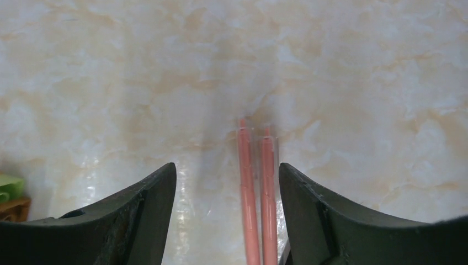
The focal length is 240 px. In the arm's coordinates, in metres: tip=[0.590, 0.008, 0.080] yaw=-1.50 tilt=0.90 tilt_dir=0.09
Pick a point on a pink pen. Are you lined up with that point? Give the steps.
Pink pen: pixel (248, 194)
Going straight down, the gripper lands at: (230, 160)
Error right in the picture ≈ 0.015 m
Error up in the picture ≈ -0.028 m
Picture right, in the arm's axes = (cos(yaw), sin(yaw)) = (cos(-1.50), sin(-1.50)) = (0.071, -0.997)
Picture up, in the arm's axes = (-sin(yaw), cos(yaw)) = (0.997, 0.071)
Move = error right × picture right + error up × picture up = 0.015 × (0.071, -0.997) + (-0.028) × (0.997, 0.071) = (-0.027, -0.017) m
New position = tip + move = (0.590, 0.008) + (-0.027, -0.017) = (0.563, -0.009) m
Distance to move = √((-0.027)² + (-0.017)²) = 0.032 m
Lined up (within 0.02 m)? 0.032 ≥ 0.02, so no
